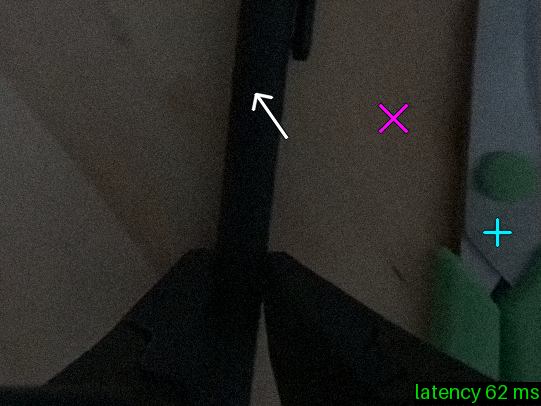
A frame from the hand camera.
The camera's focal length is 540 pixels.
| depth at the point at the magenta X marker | 0.111 metres |
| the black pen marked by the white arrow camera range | 0.096 metres |
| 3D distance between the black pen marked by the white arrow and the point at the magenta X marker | 0.031 metres |
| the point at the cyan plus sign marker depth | 0.114 metres |
